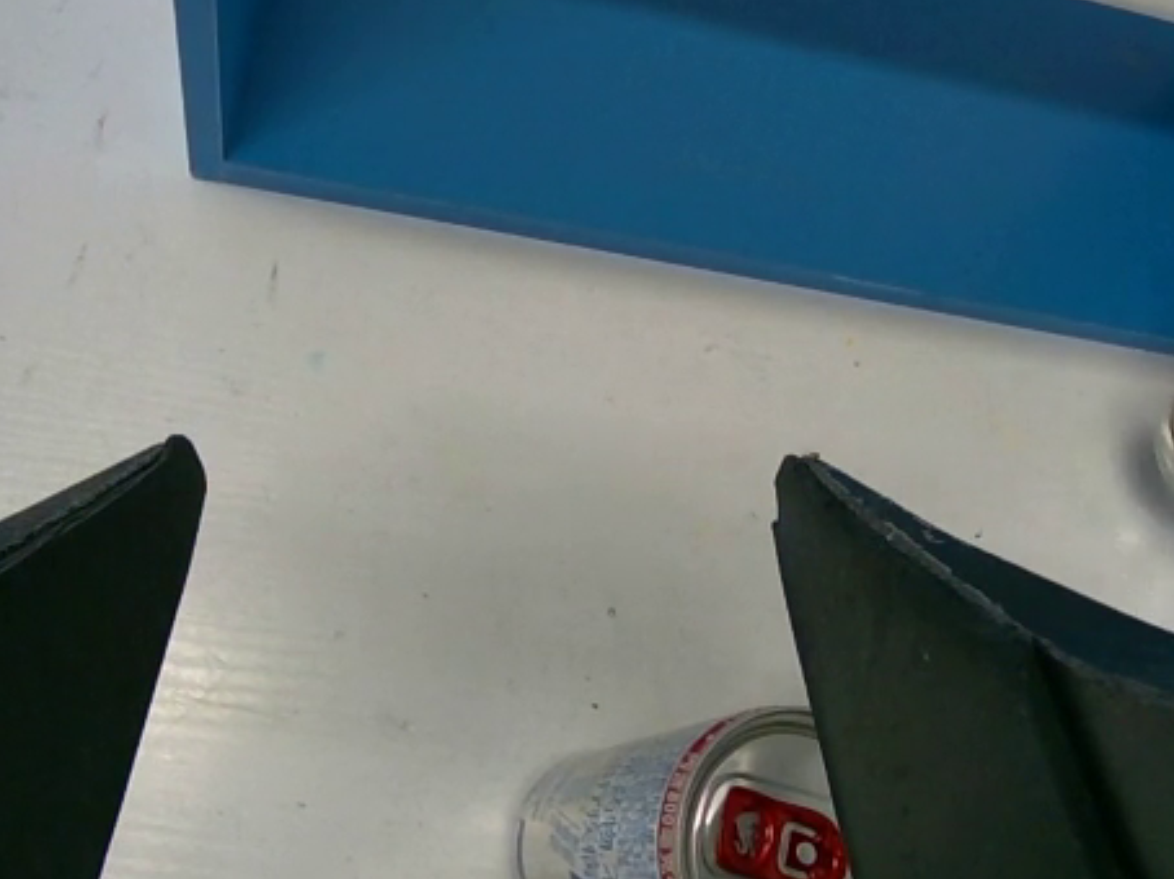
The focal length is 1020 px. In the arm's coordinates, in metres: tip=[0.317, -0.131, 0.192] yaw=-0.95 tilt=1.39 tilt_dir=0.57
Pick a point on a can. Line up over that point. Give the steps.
Can: at (686, 844)
Spot straight below the gripper: (347, 689)
Offset right in the picture ~ 0.051 m
Offset up in the picture ~ -0.046 m
Picture right, in the arm's axes = (cos(yaw), sin(yaw)) = (cos(-0.95), sin(-0.95)) = (0.582, -0.813)
Picture up, in the arm's axes = (-sin(yaw), cos(yaw)) = (0.813, 0.582)
Move = offset right * picture right + offset up * picture up = 0.051 * (0.582, -0.813) + (-0.046) * (0.813, 0.582) = (-0.008, -0.068) m
New position = tip + move = (0.317, -0.131) + (-0.008, -0.068) = (0.309, -0.199) m
Distance to move = sqrt((-0.008)**2 + (-0.068)**2) = 0.068 m
Lined up already (within 0.02 m)? 0.068 >= 0.02, so no
